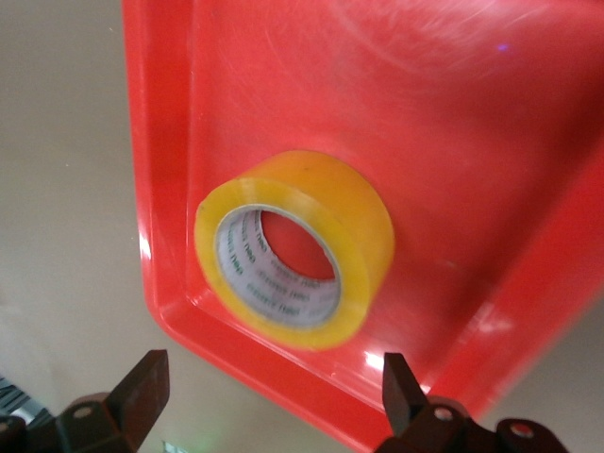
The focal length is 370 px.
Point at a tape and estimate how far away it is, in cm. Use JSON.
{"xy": [298, 310], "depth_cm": 23.4}
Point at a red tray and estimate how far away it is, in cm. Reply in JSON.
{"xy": [464, 106], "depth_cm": 17.0}
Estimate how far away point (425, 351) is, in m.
0.246
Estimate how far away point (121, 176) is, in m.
0.308
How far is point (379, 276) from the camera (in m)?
0.200
